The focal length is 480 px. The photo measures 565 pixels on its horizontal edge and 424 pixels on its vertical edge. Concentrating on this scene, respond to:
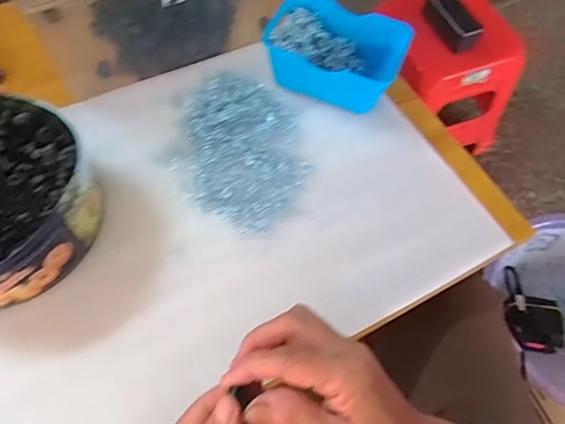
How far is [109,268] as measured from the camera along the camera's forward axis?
0.450 metres

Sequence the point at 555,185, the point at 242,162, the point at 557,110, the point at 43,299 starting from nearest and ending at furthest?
the point at 43,299 < the point at 242,162 < the point at 555,185 < the point at 557,110

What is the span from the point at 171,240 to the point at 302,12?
12.13 inches

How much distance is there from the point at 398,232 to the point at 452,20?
0.628 metres

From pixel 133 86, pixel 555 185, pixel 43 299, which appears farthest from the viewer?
pixel 555 185

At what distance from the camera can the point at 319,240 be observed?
482mm

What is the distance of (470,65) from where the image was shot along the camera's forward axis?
3.259 feet

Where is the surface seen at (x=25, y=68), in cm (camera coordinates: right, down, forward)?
(-30.7, -17.1, 56.9)

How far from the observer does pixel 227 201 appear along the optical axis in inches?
19.11

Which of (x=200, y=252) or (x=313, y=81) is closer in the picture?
(x=200, y=252)

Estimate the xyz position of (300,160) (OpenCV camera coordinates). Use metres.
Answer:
(0.019, -0.057, 0.522)

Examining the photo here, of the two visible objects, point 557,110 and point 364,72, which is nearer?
point 364,72

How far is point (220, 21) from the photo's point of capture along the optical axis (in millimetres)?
627

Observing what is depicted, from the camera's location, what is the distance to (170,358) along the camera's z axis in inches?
16.78

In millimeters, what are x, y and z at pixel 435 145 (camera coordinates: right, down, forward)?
(174, -77, 546)

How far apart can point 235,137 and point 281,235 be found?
4.80 inches

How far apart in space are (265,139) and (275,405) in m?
0.316

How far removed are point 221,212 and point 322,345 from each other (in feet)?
0.752

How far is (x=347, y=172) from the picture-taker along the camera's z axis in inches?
20.85

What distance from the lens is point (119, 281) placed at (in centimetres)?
44.8

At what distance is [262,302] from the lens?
1.467ft

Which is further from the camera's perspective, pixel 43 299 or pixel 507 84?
pixel 507 84

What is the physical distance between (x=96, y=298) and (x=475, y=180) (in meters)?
0.413
